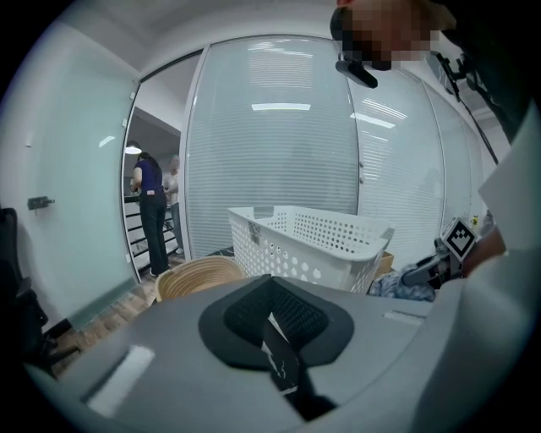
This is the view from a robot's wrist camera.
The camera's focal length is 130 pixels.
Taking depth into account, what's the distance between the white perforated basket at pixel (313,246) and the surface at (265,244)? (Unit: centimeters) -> 9.1
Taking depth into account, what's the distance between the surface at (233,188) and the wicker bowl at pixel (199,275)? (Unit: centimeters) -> 54.2
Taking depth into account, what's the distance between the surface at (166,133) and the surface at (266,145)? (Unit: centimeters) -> 251.0
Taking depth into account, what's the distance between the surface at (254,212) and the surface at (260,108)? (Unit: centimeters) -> 65.0
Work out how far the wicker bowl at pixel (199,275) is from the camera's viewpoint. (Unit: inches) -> 11.8
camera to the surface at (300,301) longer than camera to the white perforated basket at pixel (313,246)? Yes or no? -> no
